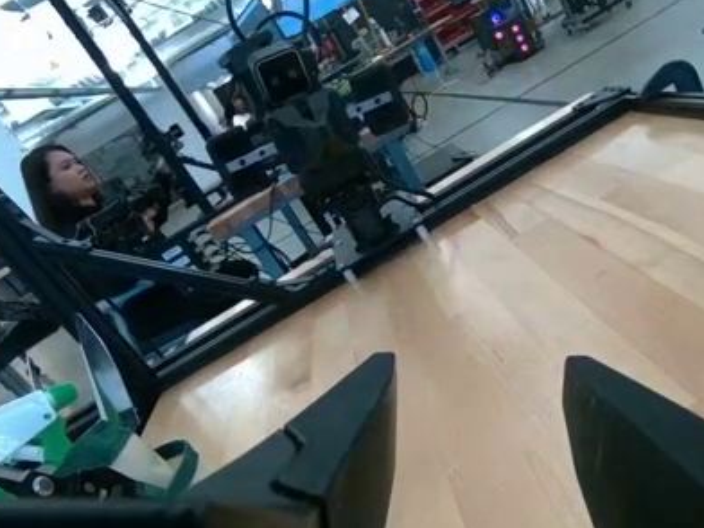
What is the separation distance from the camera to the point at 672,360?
313mm

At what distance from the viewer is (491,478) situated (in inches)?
12.60

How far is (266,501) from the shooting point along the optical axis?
57 mm

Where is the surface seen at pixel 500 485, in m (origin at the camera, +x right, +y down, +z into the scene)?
(0.082, 0.123, 0.311)

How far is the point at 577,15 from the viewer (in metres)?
4.847

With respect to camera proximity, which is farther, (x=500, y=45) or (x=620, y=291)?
(x=500, y=45)

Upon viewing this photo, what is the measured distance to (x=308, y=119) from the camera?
561 millimetres

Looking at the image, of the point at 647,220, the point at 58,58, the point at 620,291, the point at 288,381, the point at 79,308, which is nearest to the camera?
the point at 620,291

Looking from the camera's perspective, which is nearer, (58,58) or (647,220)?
(647,220)

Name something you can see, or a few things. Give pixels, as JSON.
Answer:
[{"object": "person", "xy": [65, 189]}]

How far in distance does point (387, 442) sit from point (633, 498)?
0.037 metres

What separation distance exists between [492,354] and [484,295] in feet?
0.318

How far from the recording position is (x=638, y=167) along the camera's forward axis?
55.3 cm

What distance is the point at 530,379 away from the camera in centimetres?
37.4

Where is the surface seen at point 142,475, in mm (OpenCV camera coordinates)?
(-109, 112, 321)

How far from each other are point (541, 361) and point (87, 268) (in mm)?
574

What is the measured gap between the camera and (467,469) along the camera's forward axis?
0.337 m

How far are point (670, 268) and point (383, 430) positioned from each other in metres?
0.373
